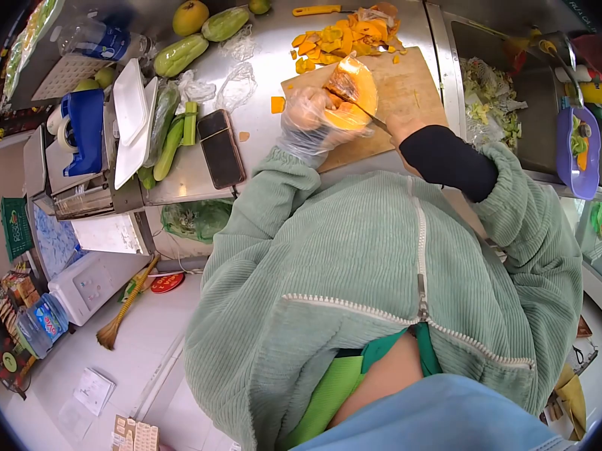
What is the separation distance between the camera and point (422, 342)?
14.8 centimetres

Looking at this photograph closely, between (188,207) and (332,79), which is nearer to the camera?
(332,79)

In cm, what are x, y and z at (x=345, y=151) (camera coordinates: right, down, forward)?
(8.3, -13.9, 41.7)

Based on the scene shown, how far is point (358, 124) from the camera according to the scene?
31.2 cm

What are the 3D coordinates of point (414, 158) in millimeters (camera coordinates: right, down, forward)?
(130, -78, 237)

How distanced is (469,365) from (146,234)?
716 millimetres

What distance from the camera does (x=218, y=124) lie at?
532mm

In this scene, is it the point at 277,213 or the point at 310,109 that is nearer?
the point at 310,109

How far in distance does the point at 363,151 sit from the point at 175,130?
0.40 metres

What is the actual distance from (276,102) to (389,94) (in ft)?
0.73

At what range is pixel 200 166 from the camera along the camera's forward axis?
18.67 inches

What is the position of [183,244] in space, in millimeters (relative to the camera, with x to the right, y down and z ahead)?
(-894, 141, 1596)

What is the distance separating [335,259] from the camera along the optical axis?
21.2cm

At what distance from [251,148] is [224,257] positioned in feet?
0.81

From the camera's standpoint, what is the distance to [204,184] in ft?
1.58

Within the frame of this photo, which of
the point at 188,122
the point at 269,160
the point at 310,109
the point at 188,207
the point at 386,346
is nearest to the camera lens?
the point at 386,346

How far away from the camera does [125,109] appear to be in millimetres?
359

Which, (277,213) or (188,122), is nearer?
(277,213)

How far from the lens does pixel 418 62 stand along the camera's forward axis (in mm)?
333

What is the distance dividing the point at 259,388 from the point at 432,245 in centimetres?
20.0

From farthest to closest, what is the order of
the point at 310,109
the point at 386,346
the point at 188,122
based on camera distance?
1. the point at 188,122
2. the point at 310,109
3. the point at 386,346

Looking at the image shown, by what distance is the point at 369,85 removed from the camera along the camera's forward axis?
0.952 ft

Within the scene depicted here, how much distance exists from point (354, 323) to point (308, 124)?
26.6cm
